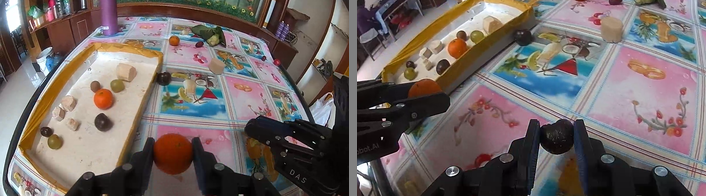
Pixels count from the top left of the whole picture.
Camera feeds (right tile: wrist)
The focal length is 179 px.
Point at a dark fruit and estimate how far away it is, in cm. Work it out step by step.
Location: (557, 137)
Opposite edges: (556, 120), (556, 154)
Span in pixels = 154 - 120 = 34 px
Physical span ≈ 2.4 cm
Distance from the camera = focal length · physical span / span in pixels = 179 · 2.4 / 34 = 12.6 cm
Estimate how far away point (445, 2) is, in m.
3.023
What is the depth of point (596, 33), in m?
0.272
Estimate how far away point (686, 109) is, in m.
0.165
